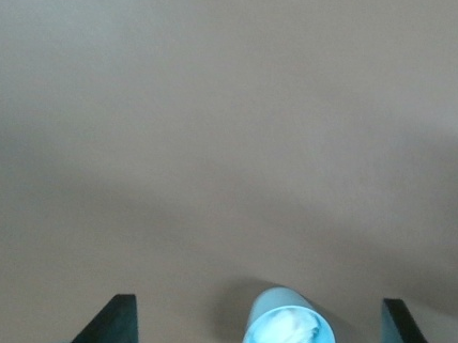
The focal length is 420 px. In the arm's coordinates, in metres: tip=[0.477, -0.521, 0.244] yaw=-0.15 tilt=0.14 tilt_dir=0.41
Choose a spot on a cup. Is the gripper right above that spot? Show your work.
Cup: pixel (289, 342)
Going straight down, the gripper lands at: (245, 224)
Error right in the picture ≈ 0.037 m
Error up in the picture ≈ -0.109 m
Picture right, in the arm's axes = (cos(yaw), sin(yaw)) = (cos(-0.15), sin(-0.15)) = (0.989, -0.149)
Picture up, in the arm's axes = (-sin(yaw), cos(yaw)) = (0.149, 0.989)
Move = error right · picture right + error up · picture up = 0.037 · (0.989, -0.149) + (-0.109) · (0.149, 0.989) = (0.020, -0.113) m
New position = tip + move = (0.477, -0.521) + (0.020, -0.113) = (0.497, -0.634) m
Length of the move = √(0.020² + (-0.113)²) = 0.115 m
Lined up (within 0.02 m)? 0.115 ≥ 0.02, so no
